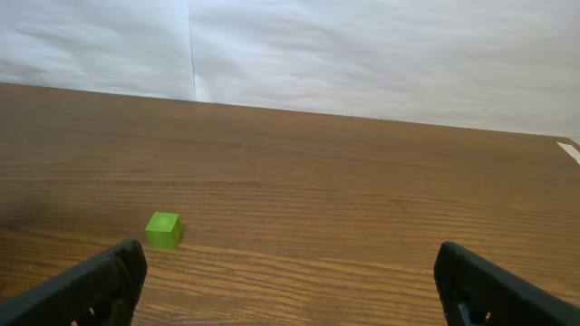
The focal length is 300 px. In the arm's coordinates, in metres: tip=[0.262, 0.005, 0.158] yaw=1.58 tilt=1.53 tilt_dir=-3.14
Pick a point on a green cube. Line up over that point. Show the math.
Green cube: at (164, 230)
Spot straight below the gripper: below the picture
Gap right in the picture ≈ -0.118 m
Gap up in the picture ≈ 0.148 m
Picture right, in the arm's axes = (cos(yaw), sin(yaw)) = (cos(1.58), sin(1.58)) = (-0.009, 1.000)
Picture up, in the arm's axes = (-sin(yaw), cos(yaw)) = (-1.000, -0.009)
Move = gap right * picture right + gap up * picture up = -0.118 * (-0.009, 1.000) + 0.148 * (-1.000, -0.009) = (-0.147, -0.119) m
New position = tip + move = (0.262, 0.005) + (-0.147, -0.119) = (0.115, -0.114) m
Distance to move = sqrt((-0.147)^2 + (-0.119)^2) = 0.189 m
Lined up already (within 0.02 m)? 0.189 >= 0.02, so no
